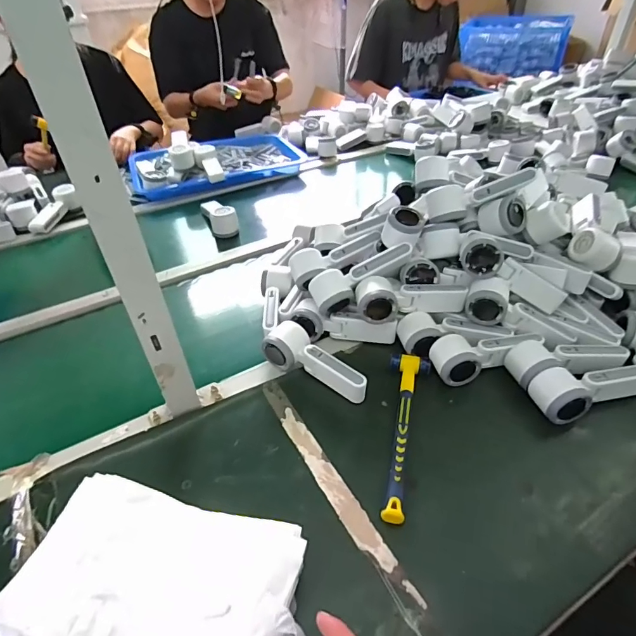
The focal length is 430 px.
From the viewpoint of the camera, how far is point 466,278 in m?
0.66

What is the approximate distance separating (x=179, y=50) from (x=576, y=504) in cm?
176.2

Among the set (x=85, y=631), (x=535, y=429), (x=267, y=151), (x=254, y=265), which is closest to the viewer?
(x=85, y=631)

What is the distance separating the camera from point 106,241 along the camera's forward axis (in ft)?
1.32

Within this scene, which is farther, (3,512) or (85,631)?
(3,512)

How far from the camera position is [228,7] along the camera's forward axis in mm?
1483

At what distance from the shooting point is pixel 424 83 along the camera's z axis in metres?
1.86

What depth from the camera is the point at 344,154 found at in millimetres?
1340

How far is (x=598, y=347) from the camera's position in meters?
0.61

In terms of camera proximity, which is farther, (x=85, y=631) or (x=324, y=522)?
(x=324, y=522)

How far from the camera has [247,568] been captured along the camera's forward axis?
39.7 cm

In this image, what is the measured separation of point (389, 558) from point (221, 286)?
21.76 inches

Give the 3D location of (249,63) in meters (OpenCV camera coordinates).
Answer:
(-0.212, -0.786, 1.327)

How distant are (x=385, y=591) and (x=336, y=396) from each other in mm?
247

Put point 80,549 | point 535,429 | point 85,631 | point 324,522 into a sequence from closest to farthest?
point 85,631
point 80,549
point 324,522
point 535,429

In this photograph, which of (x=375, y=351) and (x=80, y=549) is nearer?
(x=80, y=549)

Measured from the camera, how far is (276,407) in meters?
0.59

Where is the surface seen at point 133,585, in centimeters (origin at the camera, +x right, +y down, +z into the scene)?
(-16.2, 23.4, 37.7)

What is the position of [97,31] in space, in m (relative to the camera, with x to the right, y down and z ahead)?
(-1.162, -1.509, 2.267)

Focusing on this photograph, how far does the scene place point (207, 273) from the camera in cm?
85.3

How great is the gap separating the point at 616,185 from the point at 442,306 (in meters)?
0.91

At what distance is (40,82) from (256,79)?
1192mm

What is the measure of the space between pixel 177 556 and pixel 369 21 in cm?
192.0
